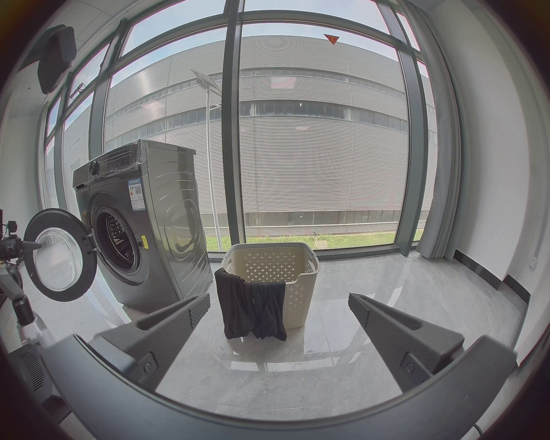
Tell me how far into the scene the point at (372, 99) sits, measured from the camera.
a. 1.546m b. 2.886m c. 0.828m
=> c.
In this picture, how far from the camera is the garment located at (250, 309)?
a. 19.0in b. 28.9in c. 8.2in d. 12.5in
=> a.
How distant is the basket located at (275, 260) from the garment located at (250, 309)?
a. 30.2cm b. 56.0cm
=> a.
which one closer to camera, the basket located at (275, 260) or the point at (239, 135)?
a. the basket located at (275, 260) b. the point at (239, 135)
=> a.
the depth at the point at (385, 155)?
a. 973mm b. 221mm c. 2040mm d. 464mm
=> a.
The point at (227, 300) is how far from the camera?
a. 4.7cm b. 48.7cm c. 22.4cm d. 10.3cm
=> b.
